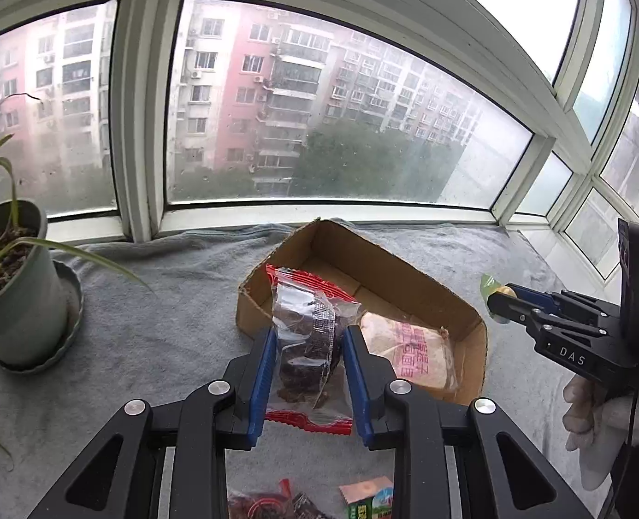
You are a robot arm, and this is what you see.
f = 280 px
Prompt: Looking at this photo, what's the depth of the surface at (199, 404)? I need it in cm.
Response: about 6.6 centimetres

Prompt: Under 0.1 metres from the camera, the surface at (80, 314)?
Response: no

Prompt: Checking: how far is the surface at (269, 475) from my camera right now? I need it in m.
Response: about 0.186 metres

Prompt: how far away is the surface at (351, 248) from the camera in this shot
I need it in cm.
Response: about 36.7 centimetres

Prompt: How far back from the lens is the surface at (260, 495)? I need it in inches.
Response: about 6.3 inches

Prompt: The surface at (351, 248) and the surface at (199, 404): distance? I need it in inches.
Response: about 12.4 inches

